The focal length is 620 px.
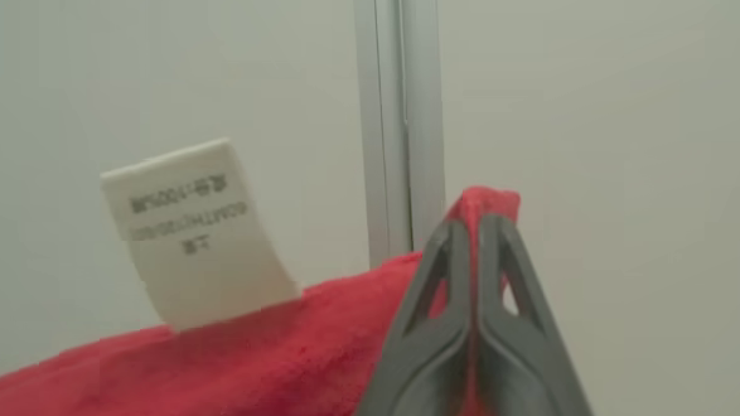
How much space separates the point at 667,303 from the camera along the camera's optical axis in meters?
0.473

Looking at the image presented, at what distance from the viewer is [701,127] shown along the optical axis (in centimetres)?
45.5

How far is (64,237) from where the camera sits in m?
0.698

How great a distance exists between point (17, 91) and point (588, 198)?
1.992ft

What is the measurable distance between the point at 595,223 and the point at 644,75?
12.7cm

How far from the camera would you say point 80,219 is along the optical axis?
2.262 ft

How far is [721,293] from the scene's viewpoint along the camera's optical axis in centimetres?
45.7

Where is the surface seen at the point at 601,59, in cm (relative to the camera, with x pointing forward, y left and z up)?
(48.2, -18.8, 12.2)

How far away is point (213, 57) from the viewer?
62.3cm

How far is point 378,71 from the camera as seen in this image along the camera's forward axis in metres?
0.560

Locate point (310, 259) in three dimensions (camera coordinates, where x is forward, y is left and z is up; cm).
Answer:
(59.5, 5.5, -4.7)

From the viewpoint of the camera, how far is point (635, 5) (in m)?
0.469

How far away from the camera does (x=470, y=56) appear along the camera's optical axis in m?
0.524

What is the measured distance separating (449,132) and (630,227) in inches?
6.82

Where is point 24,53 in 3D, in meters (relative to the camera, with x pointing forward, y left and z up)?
(0.706, 0.366, 0.166)

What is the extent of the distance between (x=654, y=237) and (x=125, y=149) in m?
0.514
